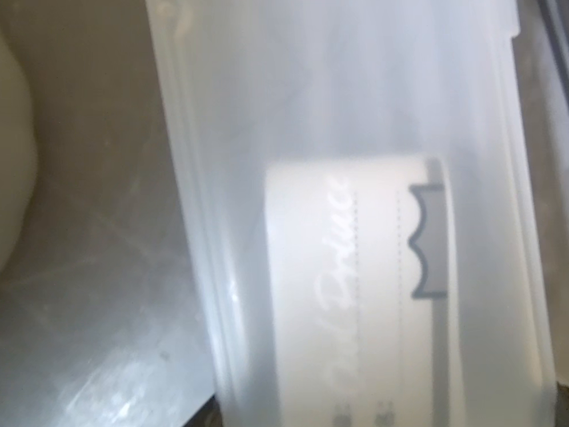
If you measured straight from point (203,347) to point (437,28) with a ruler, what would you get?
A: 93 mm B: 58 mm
A
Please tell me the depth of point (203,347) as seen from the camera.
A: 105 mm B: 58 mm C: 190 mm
A
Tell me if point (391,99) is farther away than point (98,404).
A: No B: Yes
A
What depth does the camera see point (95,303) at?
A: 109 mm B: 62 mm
A
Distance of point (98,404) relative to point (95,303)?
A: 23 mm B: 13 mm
A
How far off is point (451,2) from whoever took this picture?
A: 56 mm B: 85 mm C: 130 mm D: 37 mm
B
